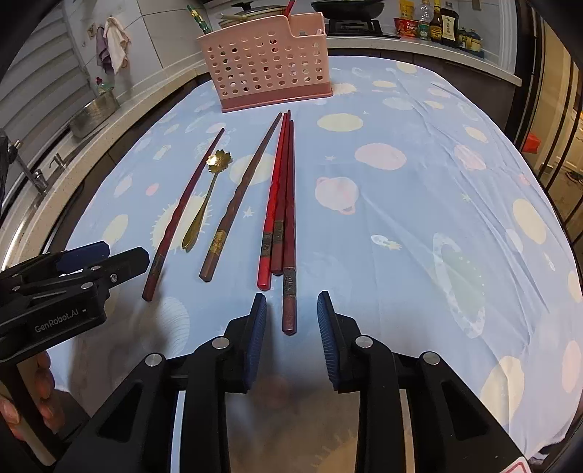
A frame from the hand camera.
**Hey, which is nearer the camera, the point at (276, 426) or the point at (200, 232)?**
the point at (276, 426)

**Camera-to-point at (140, 106) range?**
approximately 424 mm

**How far does the point at (333, 229) lie from the point of view of this shot?**
approximately 153 mm

